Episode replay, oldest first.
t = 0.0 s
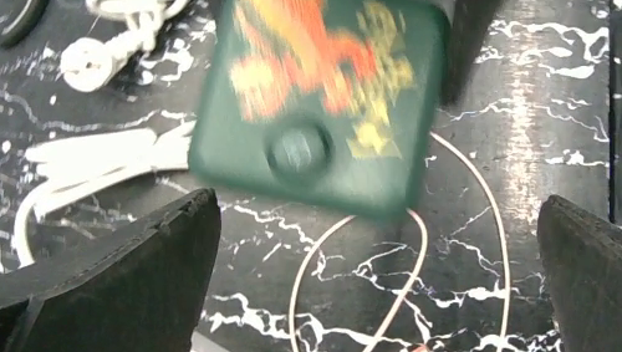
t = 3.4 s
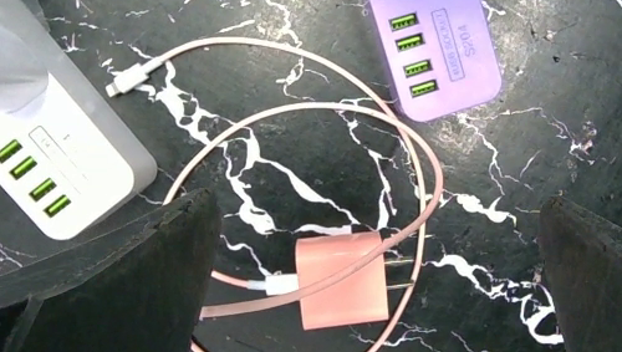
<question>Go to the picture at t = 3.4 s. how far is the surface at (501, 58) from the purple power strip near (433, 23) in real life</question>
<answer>Looks like 5.3 cm.</answer>
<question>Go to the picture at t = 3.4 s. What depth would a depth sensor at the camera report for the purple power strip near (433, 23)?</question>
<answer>The camera is 23.3 cm from the purple power strip near (433, 23).</answer>
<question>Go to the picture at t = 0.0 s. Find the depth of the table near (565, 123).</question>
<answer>36.4 cm, roughly.</answer>
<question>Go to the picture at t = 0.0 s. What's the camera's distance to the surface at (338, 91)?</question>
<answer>Looks like 12.3 cm.</answer>
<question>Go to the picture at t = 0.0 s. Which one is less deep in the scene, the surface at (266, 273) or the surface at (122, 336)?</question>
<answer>It looks like the surface at (122, 336) is nearer.</answer>
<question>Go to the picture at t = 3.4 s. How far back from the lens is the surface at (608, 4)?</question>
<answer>That's 25.5 cm.</answer>
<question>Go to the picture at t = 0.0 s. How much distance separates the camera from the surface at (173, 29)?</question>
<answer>About 41.7 cm from the camera.</answer>
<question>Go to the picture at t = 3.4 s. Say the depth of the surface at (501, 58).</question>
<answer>The depth is 26.3 cm.</answer>
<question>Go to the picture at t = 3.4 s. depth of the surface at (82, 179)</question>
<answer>It's 25.2 cm away.</answer>
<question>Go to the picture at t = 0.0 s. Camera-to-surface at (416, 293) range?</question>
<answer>The surface at (416, 293) sits about 37.6 cm away.</answer>
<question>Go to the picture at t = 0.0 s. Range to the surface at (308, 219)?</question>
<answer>39.2 cm from the camera.</answer>
